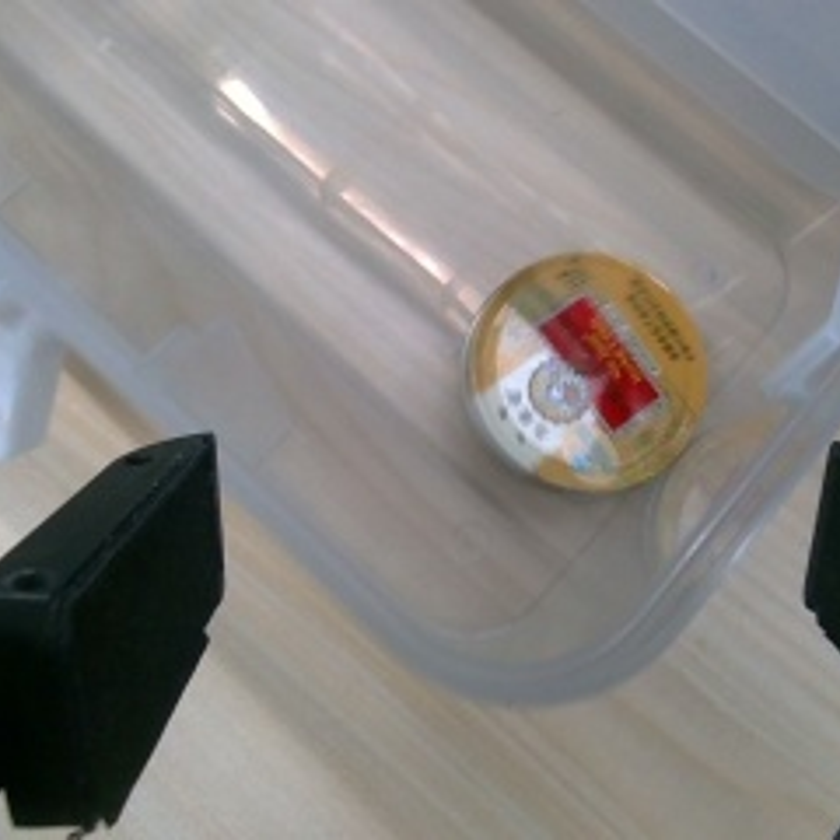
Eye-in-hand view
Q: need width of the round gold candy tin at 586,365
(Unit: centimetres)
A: 6.7 cm or so.
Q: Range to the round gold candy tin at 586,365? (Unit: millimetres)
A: It's roughly 212 mm from the lens.
